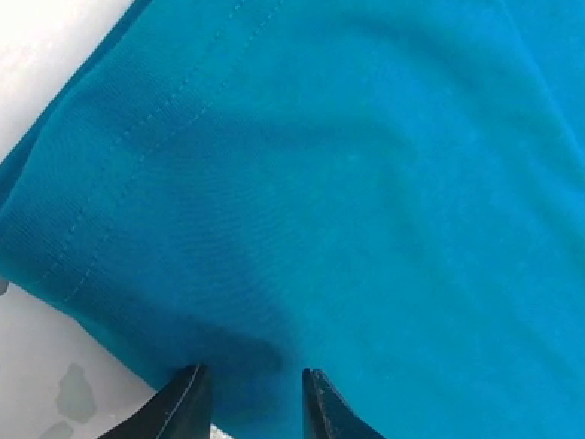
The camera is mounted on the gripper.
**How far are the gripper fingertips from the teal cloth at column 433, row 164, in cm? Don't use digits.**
eight centimetres

